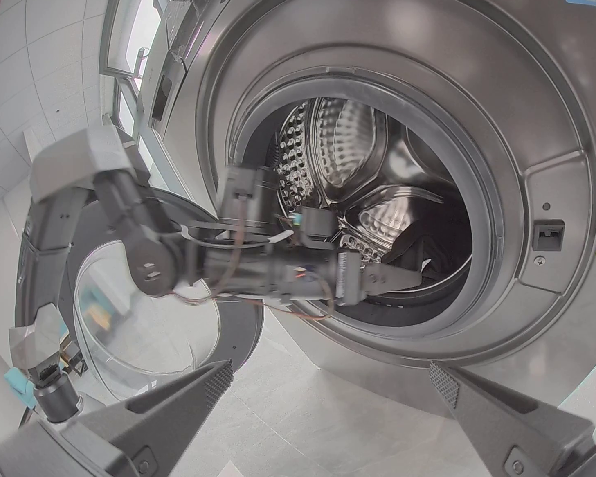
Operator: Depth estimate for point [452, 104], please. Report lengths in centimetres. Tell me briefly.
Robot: 9.2cm from the camera.
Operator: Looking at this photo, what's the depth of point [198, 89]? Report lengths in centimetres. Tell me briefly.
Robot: Around 21.4cm.
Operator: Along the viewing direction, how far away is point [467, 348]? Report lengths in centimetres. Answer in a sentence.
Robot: I'd estimate 17.3cm.
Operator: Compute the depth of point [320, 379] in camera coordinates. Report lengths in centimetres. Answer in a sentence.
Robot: The depth is 54.9cm.
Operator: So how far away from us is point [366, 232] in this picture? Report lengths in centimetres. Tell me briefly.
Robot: Estimated at 53.4cm.
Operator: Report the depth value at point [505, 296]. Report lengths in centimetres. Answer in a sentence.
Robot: It's roughly 12.0cm from the lens.
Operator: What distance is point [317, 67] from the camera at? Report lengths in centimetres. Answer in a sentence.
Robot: It's roughly 13.0cm from the lens.
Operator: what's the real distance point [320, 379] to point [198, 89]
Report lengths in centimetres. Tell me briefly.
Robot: Roughly 70.4cm in a straight line.
